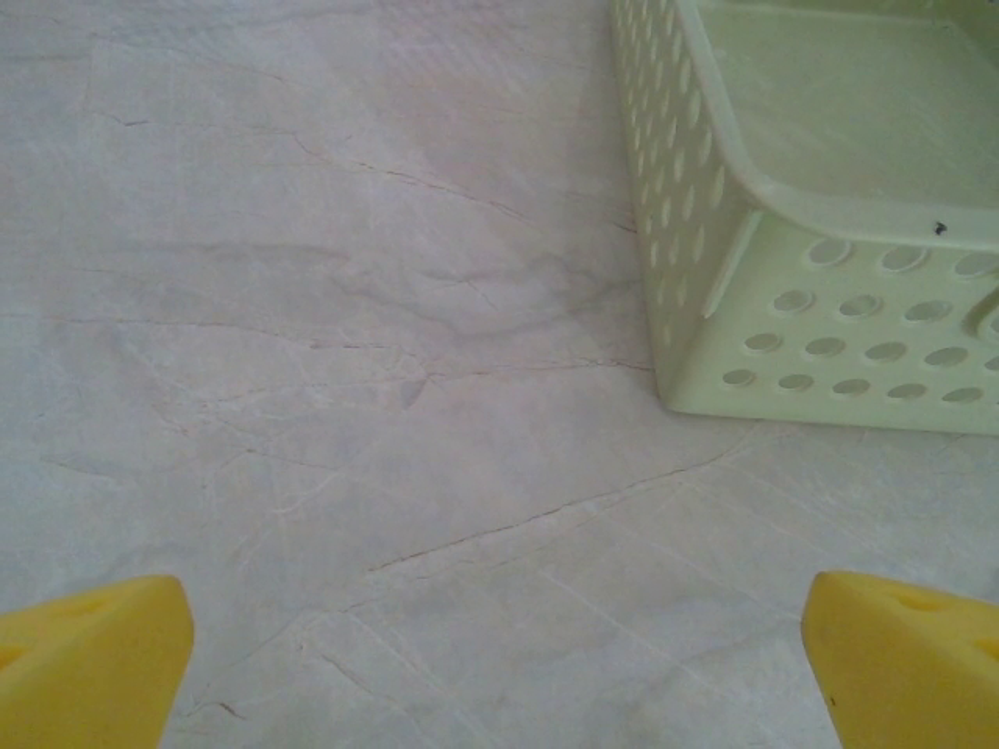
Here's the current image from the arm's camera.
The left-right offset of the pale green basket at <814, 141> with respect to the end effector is 13.7 cm right.
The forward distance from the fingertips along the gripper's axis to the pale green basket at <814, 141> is 20.7 cm.
